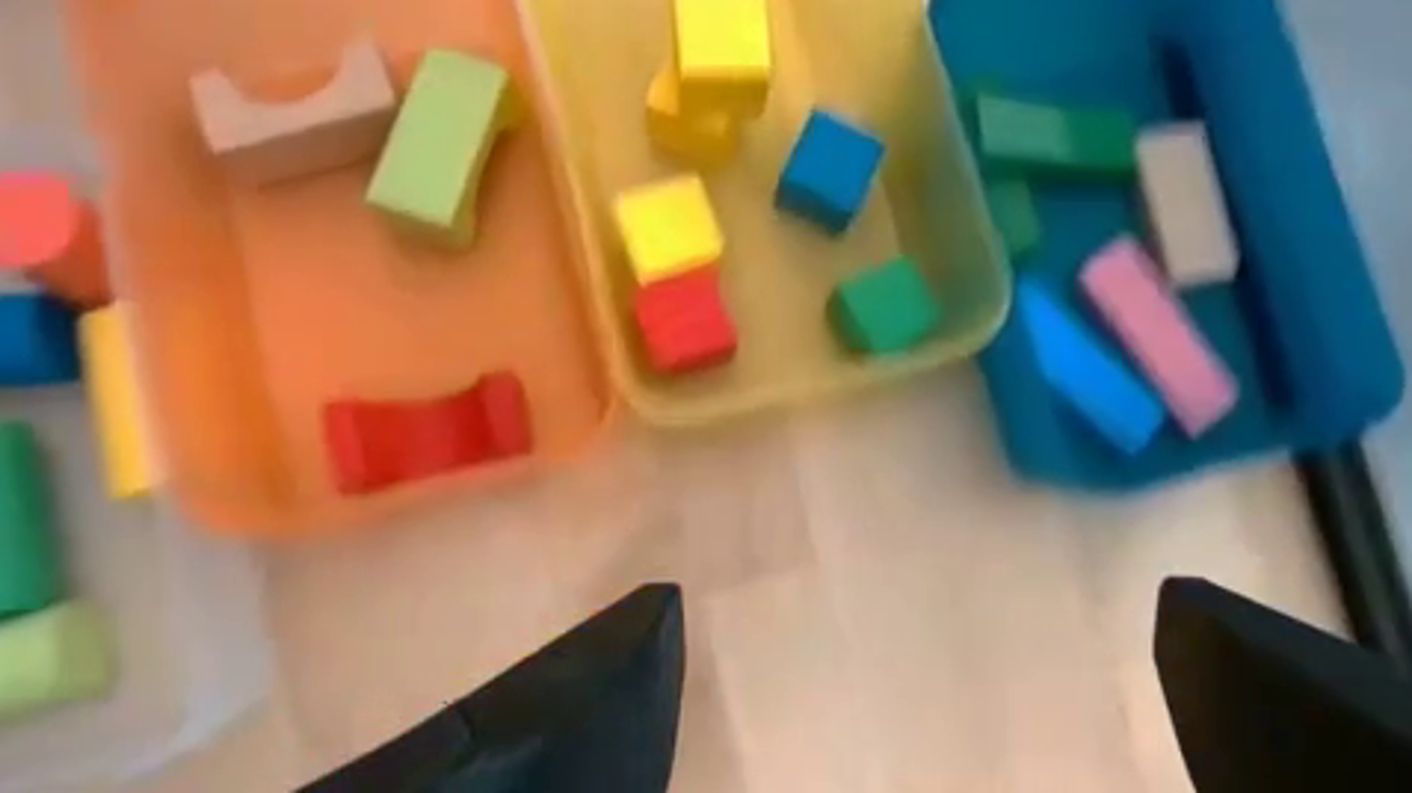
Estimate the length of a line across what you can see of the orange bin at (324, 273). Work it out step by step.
Real span ~ 14.1 cm
Opposite edges: (124, 256), (557, 160)
Span in pixels = sqrt((557 - 124)**2 + (256 - 160)**2) = 444 px
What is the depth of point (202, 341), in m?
0.305
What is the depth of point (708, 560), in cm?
34.8
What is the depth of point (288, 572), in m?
0.327
